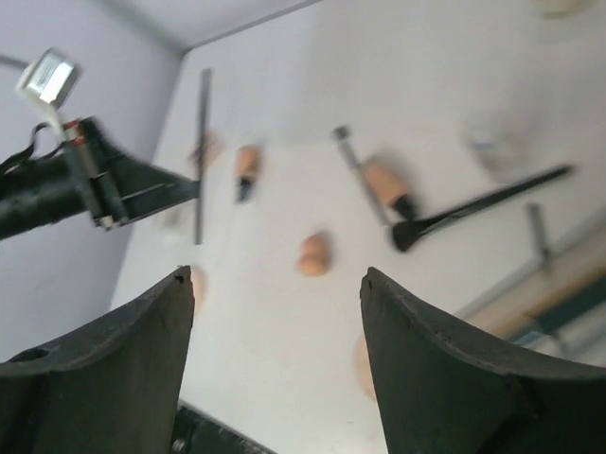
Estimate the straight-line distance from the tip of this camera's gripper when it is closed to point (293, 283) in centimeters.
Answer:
41.6

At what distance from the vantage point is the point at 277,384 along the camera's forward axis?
529 mm

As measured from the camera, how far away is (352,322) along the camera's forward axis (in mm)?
492

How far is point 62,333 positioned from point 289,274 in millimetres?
560

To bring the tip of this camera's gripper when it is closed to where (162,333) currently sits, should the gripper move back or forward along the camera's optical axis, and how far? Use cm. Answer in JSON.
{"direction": "back", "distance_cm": 4.5}

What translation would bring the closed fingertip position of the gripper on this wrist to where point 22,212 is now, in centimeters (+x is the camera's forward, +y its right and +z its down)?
(18.1, -22.8, -2.9)

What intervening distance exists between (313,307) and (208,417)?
9.21 inches

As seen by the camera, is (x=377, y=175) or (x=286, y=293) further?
(x=286, y=293)

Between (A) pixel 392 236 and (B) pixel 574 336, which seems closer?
(B) pixel 574 336

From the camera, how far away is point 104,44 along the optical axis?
2.755 feet

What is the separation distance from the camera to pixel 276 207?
0.621 metres

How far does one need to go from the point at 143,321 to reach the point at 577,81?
48.2 centimetres

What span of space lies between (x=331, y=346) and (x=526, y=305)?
11.03 inches

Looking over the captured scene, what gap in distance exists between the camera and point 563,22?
0.445m

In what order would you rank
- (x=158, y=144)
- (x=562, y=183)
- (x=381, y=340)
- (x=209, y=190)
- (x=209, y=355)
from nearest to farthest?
1. (x=381, y=340)
2. (x=562, y=183)
3. (x=209, y=355)
4. (x=209, y=190)
5. (x=158, y=144)

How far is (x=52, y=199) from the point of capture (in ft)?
1.099

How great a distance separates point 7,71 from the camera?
0.705 metres

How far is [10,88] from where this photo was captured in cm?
71.2

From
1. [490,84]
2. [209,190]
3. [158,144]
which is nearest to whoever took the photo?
[490,84]

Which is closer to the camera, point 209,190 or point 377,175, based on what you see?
point 377,175

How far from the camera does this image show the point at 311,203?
1.911 ft

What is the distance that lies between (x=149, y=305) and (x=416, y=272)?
1.308ft

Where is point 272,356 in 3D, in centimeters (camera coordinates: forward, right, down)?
(54.7, -4.2, 17.4)

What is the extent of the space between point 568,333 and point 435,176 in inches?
10.89

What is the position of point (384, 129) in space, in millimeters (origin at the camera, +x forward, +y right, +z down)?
(543, 107, -129)

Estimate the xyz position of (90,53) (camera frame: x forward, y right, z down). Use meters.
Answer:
(0.818, -0.441, -0.360)

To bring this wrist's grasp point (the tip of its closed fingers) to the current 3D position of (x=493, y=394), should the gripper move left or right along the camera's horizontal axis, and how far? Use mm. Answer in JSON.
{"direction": "right", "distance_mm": 37}
